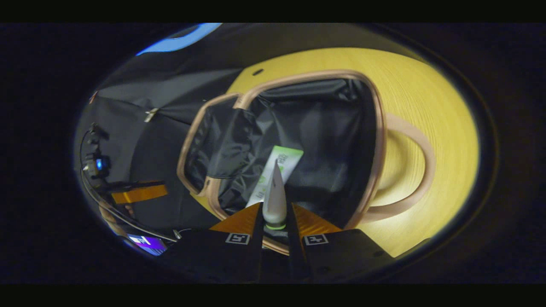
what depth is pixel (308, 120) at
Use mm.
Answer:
245mm
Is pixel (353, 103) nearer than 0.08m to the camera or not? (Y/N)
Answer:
N
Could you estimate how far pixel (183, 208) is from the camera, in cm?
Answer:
73.3cm
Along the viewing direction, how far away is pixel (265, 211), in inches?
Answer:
4.4in
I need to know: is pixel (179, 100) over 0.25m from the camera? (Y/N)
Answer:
Y
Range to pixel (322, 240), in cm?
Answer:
6.5cm
